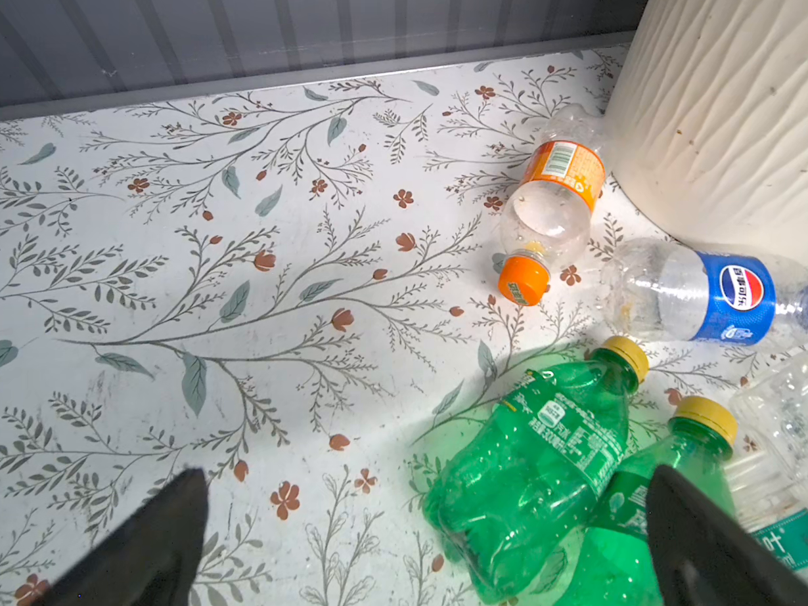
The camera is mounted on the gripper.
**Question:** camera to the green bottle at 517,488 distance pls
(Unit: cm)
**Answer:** 22.2

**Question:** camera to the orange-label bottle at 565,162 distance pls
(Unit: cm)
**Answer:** 31.2

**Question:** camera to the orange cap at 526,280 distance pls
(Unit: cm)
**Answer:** 28.2

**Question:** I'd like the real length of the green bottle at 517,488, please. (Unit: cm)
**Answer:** 15.5

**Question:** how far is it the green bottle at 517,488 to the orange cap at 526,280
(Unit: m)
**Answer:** 0.111

